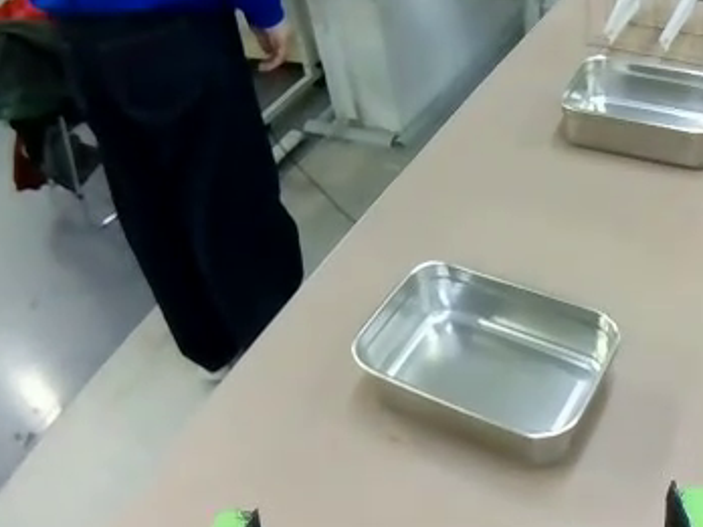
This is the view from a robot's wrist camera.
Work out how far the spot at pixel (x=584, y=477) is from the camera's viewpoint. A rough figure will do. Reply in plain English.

That's 493 mm.

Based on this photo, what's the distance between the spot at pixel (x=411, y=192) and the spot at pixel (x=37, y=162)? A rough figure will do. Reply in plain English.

I get 1946 mm.

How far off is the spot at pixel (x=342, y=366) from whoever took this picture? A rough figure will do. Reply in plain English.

Looks like 621 mm.

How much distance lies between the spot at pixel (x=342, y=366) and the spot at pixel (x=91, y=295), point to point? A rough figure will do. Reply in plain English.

Around 1822 mm, point to point.

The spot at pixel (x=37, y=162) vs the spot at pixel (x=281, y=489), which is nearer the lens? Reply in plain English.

The spot at pixel (x=281, y=489), I think.

